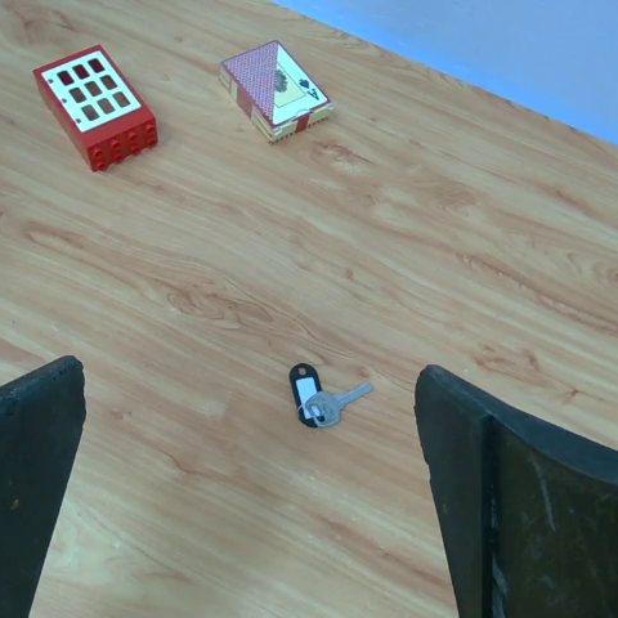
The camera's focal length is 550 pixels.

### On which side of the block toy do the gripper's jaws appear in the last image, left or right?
Right.

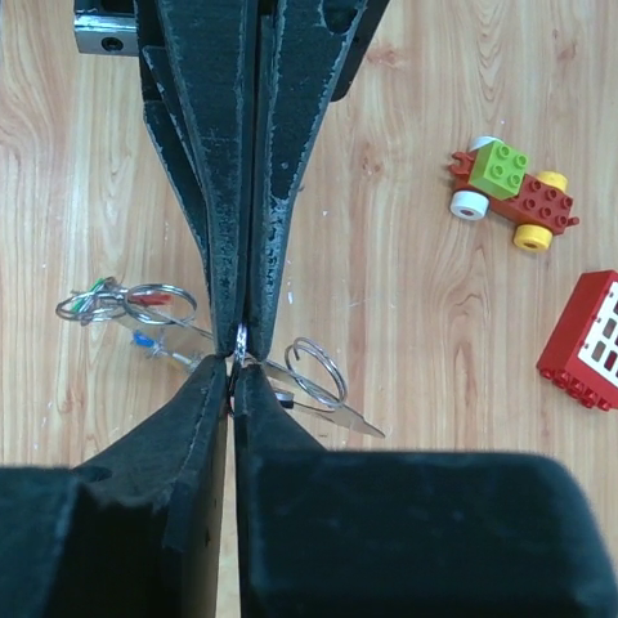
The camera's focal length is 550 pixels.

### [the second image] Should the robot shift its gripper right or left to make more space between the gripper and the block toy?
Left.

